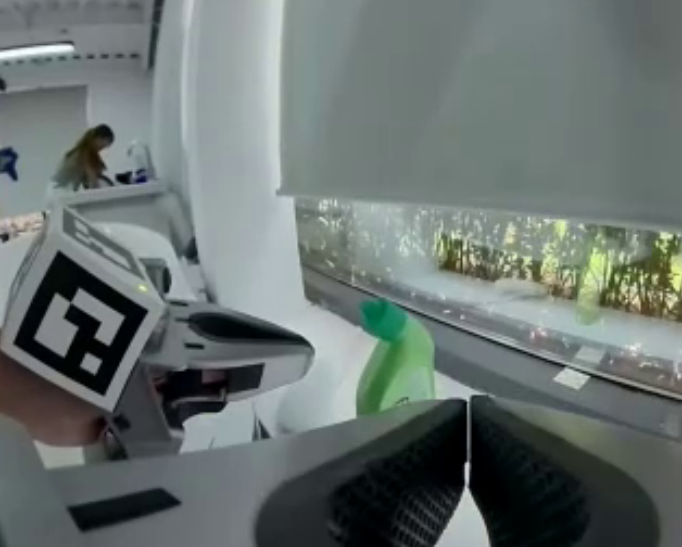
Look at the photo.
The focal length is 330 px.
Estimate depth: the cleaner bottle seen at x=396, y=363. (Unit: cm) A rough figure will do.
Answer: 30
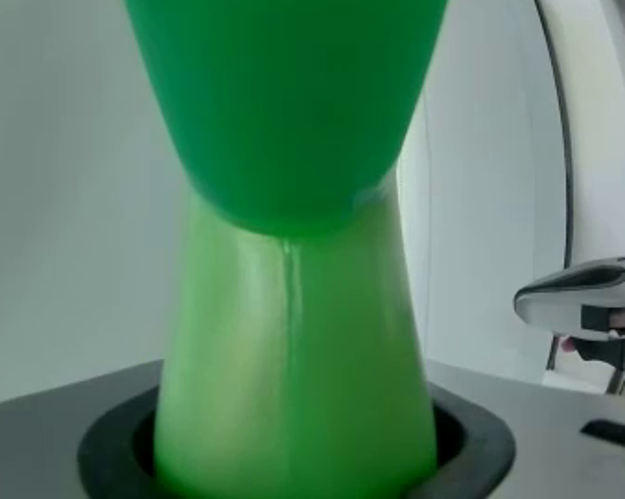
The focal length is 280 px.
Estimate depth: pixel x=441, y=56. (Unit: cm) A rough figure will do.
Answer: 32
